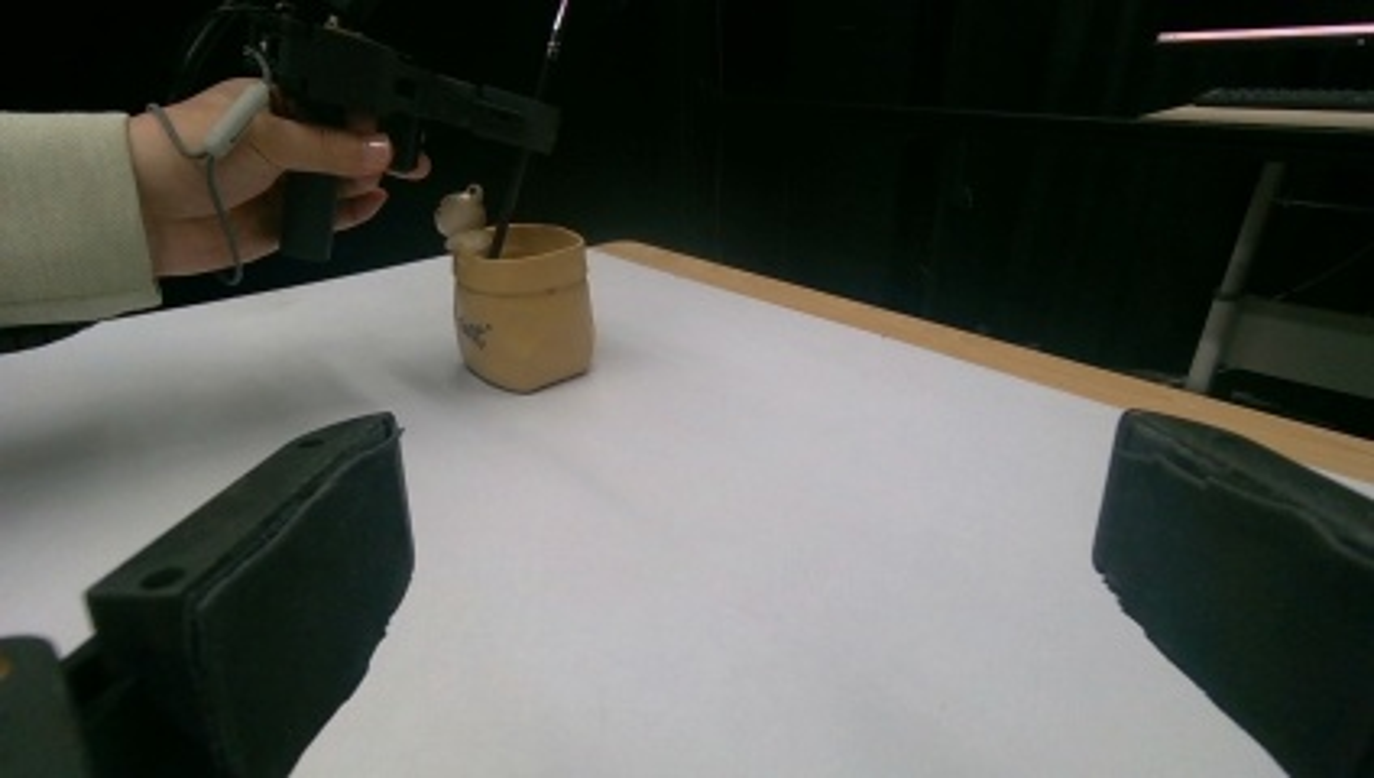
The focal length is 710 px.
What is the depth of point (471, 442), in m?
0.34
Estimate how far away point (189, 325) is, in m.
0.48
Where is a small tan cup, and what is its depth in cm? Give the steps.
Pixel: (523, 309)
Edges: (454, 299), (589, 278)
Size in pixels = √((589 - 454)² + (299 - 278)²) = 137 px
Actual size ≈ 7.5 cm
Depth = focal length × actual size / size in pixels = 710 × 7.5 / 137 = 38.9 cm
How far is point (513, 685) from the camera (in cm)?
21.2
